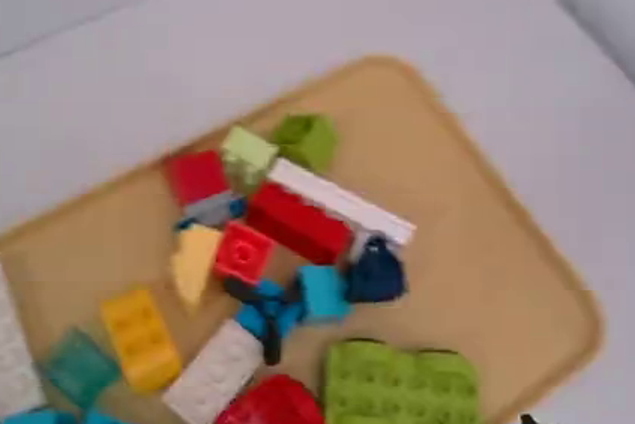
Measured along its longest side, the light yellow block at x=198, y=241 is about 47 mm.
